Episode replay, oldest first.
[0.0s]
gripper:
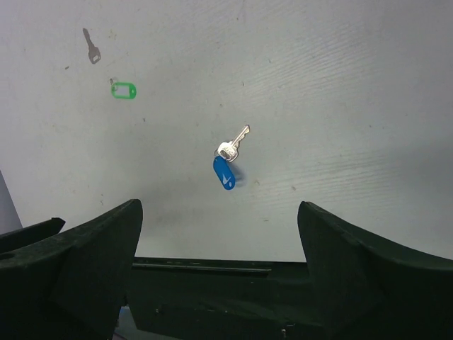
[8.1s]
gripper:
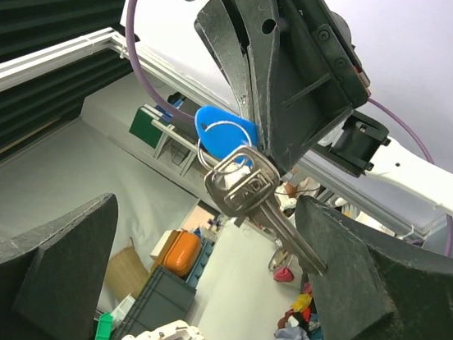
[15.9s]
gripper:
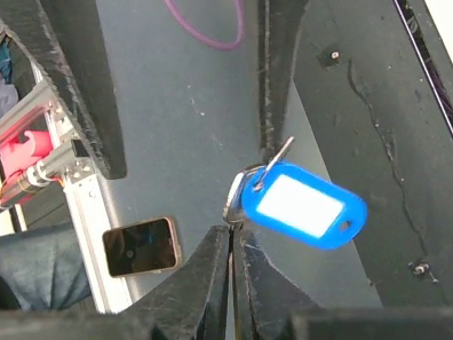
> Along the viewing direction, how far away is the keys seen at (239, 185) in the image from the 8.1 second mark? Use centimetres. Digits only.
11.1
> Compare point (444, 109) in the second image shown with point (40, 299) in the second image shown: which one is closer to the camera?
point (40, 299) in the second image shown
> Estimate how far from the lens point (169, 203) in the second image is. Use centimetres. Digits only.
342.3
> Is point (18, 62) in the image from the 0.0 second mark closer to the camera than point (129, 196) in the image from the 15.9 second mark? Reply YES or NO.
YES
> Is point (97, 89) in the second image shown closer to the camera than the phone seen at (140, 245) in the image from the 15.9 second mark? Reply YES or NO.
NO
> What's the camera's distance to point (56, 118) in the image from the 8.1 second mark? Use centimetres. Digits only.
332.4
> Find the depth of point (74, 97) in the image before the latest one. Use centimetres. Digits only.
344.0
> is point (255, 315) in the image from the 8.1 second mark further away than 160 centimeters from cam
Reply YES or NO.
YES
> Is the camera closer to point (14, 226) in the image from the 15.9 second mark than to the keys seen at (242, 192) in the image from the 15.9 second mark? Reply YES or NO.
NO
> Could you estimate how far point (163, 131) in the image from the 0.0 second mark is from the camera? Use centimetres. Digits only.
39.3
